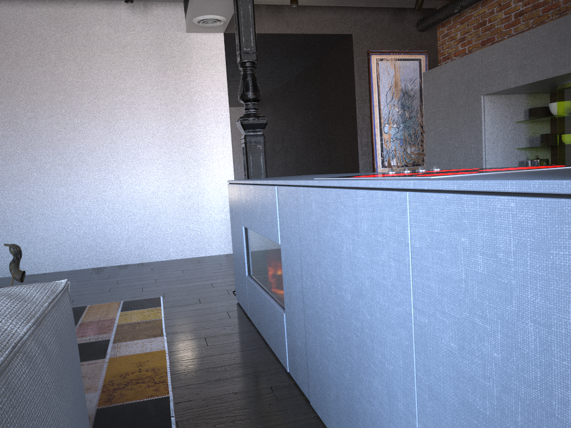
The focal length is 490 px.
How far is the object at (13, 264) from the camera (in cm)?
229.8
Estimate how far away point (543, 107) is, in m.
4.259
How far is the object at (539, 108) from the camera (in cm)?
427.3
